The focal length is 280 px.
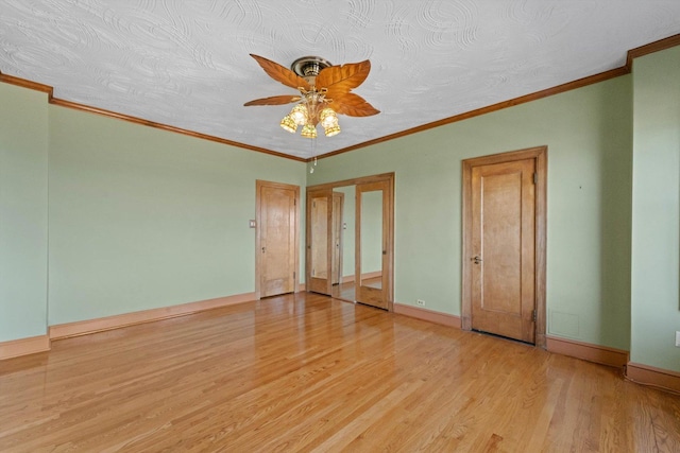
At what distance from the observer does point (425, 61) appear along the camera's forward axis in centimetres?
251

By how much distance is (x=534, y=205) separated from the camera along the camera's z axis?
10.2 feet

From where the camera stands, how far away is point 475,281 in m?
3.55

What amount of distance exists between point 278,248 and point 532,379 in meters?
4.39

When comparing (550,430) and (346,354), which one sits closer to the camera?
(550,430)

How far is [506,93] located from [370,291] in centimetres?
337

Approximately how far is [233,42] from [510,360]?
12.8 ft

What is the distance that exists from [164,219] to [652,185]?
558 cm

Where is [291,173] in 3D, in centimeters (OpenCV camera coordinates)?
(-102, -112, 579)

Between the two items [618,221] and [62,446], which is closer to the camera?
[62,446]

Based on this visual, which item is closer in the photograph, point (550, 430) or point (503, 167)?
point (550, 430)

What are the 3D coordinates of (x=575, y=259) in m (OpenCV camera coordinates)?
(2.45, 0.34, 2.87)

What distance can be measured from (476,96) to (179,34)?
3.01 meters

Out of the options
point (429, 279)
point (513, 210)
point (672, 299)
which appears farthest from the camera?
point (429, 279)

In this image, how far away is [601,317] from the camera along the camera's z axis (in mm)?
2725

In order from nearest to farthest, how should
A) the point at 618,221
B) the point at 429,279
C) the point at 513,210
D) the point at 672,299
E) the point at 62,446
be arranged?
the point at 62,446
the point at 672,299
the point at 618,221
the point at 513,210
the point at 429,279

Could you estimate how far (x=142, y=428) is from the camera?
1.82 meters

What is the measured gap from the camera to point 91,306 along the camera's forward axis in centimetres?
355

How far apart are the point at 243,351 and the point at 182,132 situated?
11.2 feet

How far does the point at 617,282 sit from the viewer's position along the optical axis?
264cm

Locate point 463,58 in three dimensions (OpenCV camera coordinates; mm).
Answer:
(1110, -1506, 2475)

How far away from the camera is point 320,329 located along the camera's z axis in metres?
3.66

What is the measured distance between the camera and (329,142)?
490 cm
